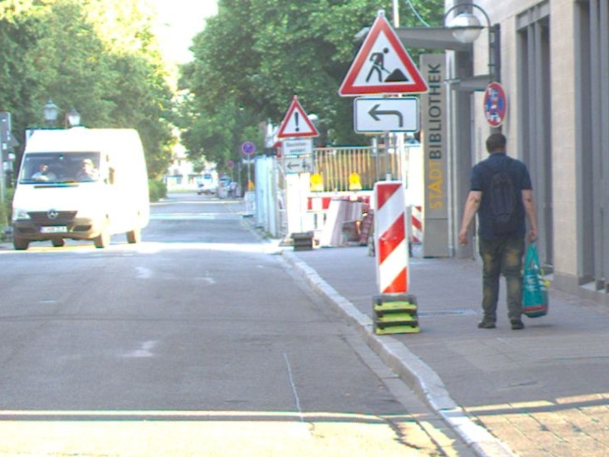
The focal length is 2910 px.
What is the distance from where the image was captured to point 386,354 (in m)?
25.6

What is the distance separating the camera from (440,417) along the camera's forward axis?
1905 centimetres

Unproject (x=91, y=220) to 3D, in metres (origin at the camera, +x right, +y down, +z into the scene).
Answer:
(-4.30, -0.17, 58.94)

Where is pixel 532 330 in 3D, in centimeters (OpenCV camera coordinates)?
(202, 90, 2582)

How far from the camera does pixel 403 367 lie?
928 inches

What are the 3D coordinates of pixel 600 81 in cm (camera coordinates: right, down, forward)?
(325, -160, 3176)

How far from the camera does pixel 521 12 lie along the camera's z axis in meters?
40.7

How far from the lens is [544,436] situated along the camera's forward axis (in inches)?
674

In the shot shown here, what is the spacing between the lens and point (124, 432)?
17.5m

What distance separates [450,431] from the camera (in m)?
17.8

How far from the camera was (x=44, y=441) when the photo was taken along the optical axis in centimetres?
1694

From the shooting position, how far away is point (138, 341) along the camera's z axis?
26.2 m
